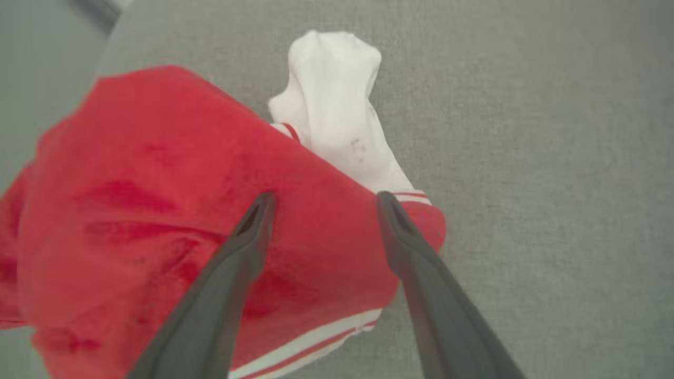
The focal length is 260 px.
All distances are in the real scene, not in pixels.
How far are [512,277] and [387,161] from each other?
101 millimetres

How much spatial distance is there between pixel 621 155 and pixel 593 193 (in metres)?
0.039

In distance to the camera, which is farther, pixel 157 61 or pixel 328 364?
pixel 157 61

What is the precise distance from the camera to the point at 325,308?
0.125 meters

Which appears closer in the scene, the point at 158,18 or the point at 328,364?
the point at 328,364

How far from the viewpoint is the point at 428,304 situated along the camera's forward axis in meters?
0.064

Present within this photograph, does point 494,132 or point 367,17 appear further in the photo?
point 367,17

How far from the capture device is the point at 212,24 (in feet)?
0.705

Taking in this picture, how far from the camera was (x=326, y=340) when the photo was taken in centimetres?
12.3

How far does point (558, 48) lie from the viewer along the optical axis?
0.634ft

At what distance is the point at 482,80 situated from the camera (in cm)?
18.4

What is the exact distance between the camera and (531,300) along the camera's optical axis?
0.147 meters

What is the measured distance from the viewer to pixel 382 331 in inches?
5.73

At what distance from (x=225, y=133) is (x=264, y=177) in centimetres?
2.3

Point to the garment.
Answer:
[158,210]

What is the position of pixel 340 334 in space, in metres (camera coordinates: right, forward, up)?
(0.002, 0.127, -0.078)

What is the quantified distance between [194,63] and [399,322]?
238mm

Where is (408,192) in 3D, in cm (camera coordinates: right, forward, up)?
(4.3, 15.3, -0.8)
